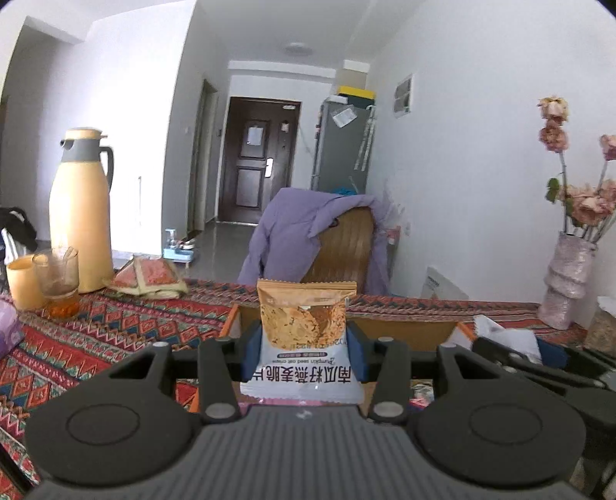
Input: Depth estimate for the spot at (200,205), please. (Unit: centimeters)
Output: about 373.5 cm
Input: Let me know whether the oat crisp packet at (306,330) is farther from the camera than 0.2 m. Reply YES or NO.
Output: NO
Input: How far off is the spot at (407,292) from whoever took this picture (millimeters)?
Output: about 1775 mm
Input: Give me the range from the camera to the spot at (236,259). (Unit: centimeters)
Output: about 299.8 cm
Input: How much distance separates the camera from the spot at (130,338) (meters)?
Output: about 0.350 m
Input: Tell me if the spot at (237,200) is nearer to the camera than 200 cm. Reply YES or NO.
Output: NO
